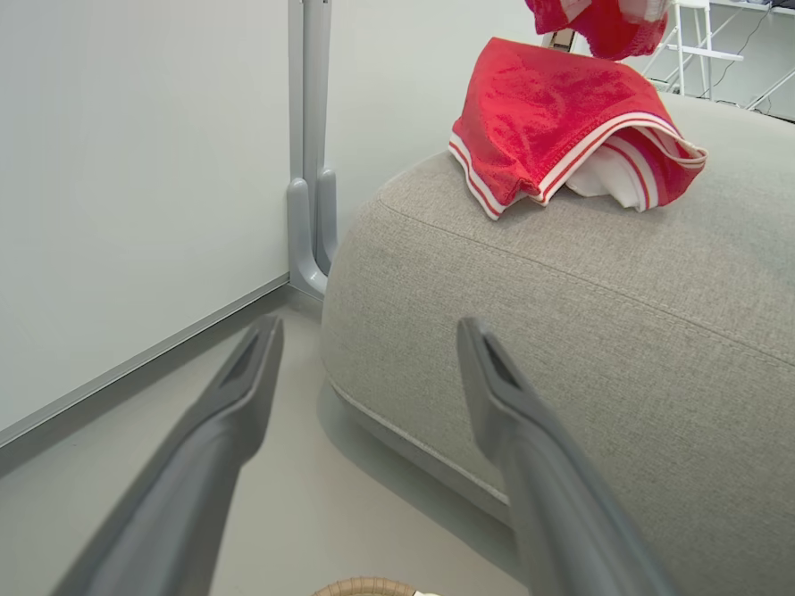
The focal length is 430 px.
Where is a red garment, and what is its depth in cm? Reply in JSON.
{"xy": [560, 105], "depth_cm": 34.7}
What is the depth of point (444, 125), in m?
0.97
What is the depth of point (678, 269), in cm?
29.7
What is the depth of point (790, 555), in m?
0.26
